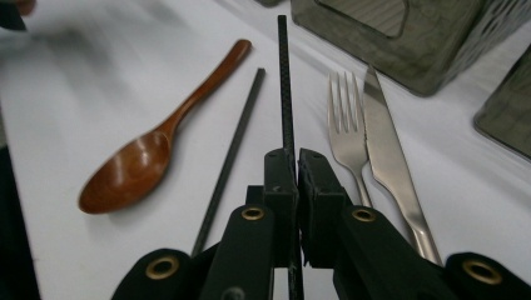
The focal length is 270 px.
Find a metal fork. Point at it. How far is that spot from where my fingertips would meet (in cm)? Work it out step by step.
Where the fingertips would meet: at (286, 165), depth: about 11.2 cm
Metal fork: at (346, 124), depth: about 18.6 cm
Ahead = object depth - fingertip depth = 18.6 - 11.2 = 7.4 cm
Right of the fingertips: about 4.6 cm
Down from the fingertips: about -2.4 cm
Total distance = sqrt(ahead^2 + right^2 + down^2) = sqrt(7.4^2 + 4.6^2 + (-2.4)^2) = 9.0 cm
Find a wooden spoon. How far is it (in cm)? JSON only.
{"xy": [128, 176], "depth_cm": 17.8}
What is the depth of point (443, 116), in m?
0.180
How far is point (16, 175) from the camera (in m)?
0.199
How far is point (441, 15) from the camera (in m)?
0.149
